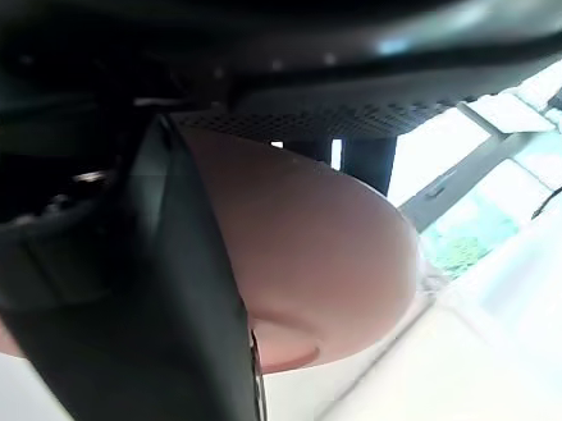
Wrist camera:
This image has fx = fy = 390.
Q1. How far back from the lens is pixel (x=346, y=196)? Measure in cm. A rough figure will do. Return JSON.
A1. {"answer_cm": 8}

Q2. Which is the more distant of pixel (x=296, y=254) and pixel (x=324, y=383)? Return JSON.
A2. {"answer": "pixel (x=324, y=383)"}

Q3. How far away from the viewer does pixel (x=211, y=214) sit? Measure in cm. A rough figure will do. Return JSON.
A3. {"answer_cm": 6}

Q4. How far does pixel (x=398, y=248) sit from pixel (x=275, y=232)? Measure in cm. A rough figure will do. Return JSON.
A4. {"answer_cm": 3}

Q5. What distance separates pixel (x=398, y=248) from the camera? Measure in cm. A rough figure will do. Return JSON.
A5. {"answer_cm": 8}

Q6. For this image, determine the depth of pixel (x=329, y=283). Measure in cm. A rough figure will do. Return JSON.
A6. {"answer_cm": 8}

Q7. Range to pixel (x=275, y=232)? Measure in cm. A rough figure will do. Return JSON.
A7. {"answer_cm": 8}

